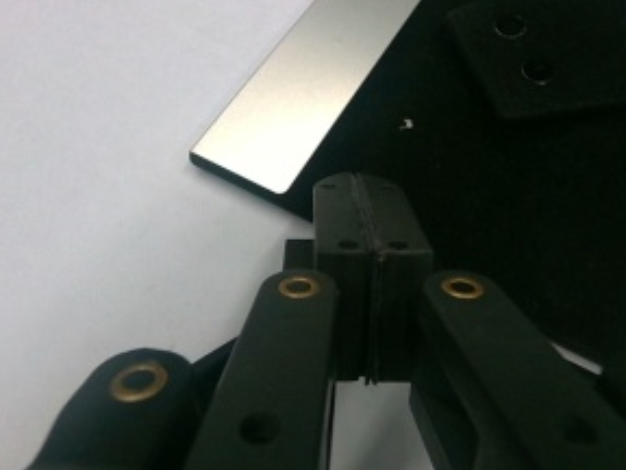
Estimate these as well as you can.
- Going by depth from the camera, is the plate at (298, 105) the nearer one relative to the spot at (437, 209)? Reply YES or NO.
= NO
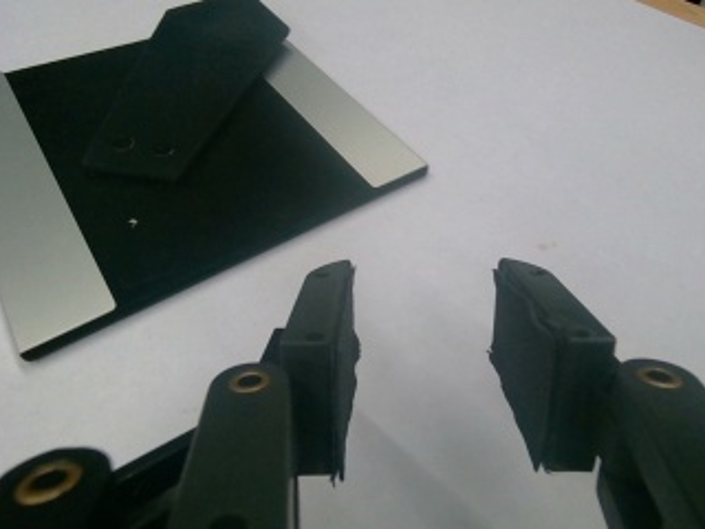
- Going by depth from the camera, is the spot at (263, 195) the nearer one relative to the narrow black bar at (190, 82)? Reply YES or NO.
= YES
